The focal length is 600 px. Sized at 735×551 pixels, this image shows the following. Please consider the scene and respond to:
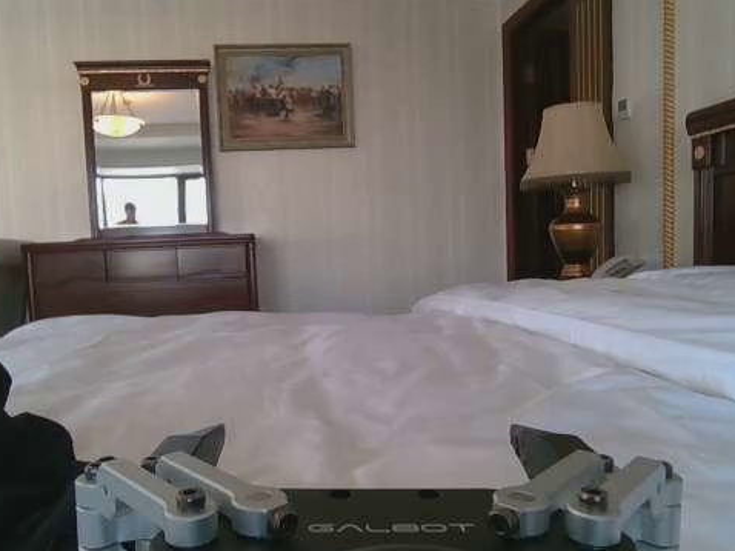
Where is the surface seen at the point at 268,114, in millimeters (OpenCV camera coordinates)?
(-579, -937, 3534)

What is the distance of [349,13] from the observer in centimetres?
359.4

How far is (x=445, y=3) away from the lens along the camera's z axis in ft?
12.091

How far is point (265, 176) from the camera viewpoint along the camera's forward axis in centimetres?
355.1

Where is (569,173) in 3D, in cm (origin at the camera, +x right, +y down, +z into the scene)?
(77.8, -39.3, 237.2)

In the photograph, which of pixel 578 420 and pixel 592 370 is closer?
pixel 578 420

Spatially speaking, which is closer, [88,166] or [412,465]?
[412,465]

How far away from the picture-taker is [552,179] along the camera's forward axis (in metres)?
2.438

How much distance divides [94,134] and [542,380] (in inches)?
129.11

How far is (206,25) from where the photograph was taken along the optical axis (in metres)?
3.462

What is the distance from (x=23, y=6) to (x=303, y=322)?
3028 millimetres

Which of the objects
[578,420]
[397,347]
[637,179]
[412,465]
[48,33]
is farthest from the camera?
[48,33]

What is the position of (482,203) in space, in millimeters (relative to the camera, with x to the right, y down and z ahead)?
(703, -438, 3769)

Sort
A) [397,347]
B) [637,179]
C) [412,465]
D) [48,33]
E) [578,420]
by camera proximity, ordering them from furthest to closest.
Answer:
1. [48,33]
2. [637,179]
3. [397,347]
4. [578,420]
5. [412,465]

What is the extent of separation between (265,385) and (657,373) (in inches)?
18.55

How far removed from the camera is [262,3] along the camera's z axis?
3.509 m

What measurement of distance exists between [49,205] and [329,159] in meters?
1.623

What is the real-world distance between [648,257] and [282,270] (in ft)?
6.538

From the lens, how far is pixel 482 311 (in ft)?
4.312

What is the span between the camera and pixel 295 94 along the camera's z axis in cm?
355.6

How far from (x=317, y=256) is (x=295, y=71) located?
3.559 ft

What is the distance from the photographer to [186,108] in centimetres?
342.7
